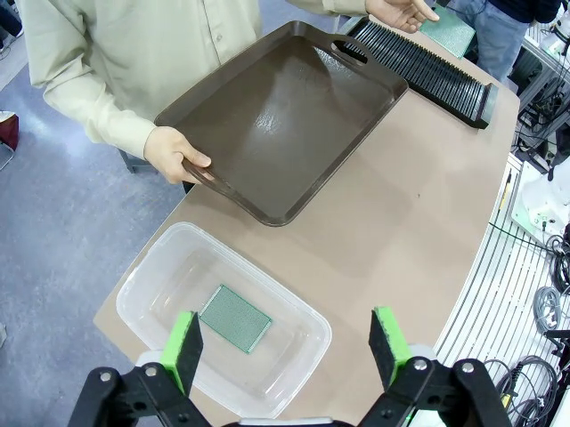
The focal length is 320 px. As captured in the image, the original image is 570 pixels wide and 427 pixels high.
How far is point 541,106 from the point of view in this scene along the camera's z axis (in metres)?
1.54

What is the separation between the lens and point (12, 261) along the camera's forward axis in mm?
1401

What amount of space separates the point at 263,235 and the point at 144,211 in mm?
1143

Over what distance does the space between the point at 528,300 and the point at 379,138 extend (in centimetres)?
65.1

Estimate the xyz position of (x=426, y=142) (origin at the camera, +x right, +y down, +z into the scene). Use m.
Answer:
(0.339, -0.181, 0.710)

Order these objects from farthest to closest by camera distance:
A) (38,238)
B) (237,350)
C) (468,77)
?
(38,238)
(468,77)
(237,350)

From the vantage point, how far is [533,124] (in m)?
1.59

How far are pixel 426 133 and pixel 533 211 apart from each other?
0.45 meters

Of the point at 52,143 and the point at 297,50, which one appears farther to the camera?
the point at 52,143

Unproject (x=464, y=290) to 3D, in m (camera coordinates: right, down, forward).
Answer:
(0.464, 0.189, 0.731)

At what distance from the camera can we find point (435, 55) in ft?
2.60

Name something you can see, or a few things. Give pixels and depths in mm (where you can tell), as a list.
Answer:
- clear plastic tub (152,267)
- thin flat green circuit board (236,319): 567 mm

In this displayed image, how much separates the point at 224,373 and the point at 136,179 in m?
1.35

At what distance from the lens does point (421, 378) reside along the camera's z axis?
0.09 m

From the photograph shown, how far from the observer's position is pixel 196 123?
0.54m

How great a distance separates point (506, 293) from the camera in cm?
73.2

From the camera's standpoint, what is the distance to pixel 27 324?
51.06 inches

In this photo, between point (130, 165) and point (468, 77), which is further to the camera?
point (130, 165)
